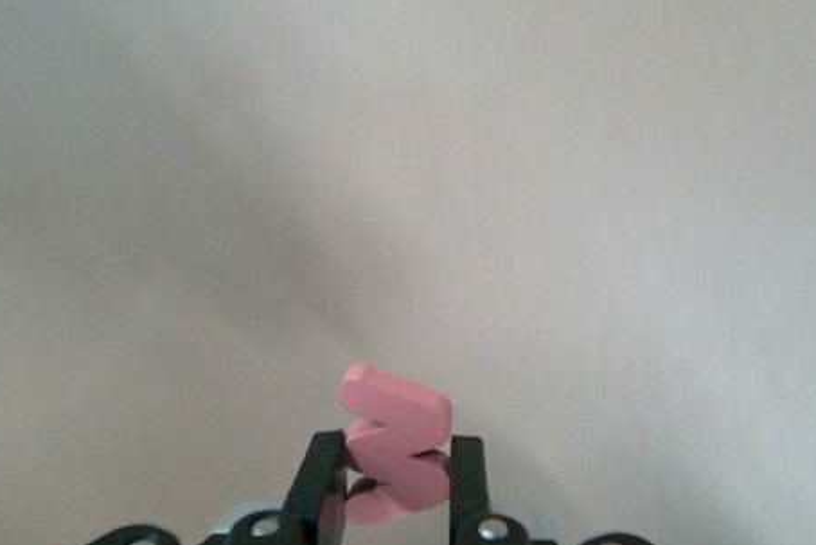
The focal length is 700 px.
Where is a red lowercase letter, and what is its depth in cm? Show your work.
Position in the image: (394, 439)
Opposite edges: (346, 445), (448, 441)
Span in pixels = sqrt((448 - 346)^2 + (445 - 441)^2) = 102 px
Actual span ≈ 2.1 cm
Distance from the camera = focal length * actual span / span in pixels = 700 * 2.1 / 102 = 14.4 cm
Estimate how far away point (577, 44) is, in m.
0.224
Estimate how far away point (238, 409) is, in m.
0.241
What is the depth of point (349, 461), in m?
0.150
